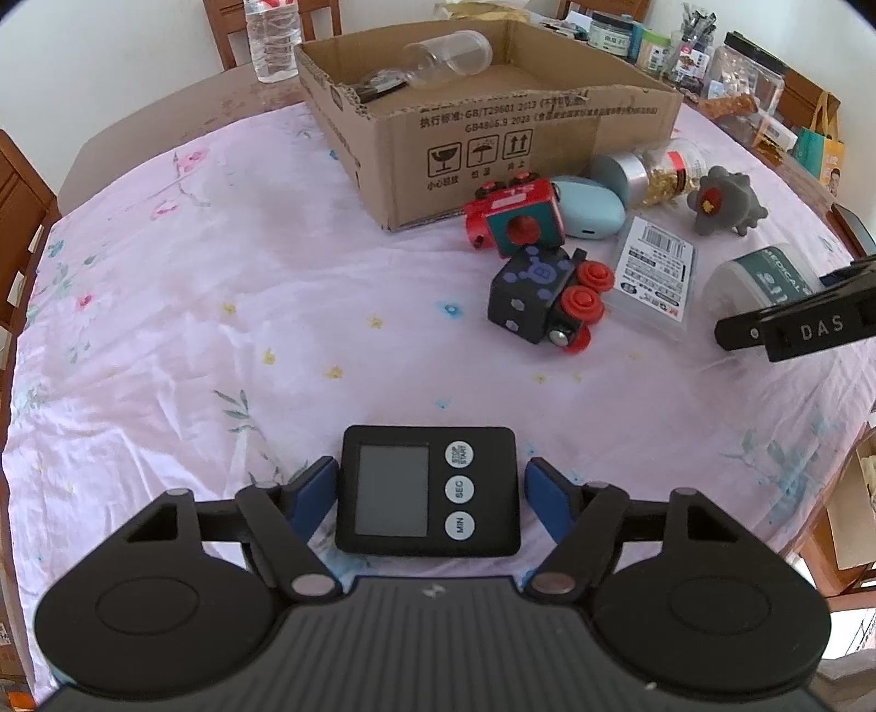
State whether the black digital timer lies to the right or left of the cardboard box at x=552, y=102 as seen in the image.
Left

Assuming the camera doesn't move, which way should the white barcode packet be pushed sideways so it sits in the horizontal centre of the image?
Left

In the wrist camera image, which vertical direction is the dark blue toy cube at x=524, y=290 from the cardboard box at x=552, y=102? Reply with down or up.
Down

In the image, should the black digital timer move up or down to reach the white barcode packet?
Up

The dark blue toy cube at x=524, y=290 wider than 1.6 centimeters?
Yes

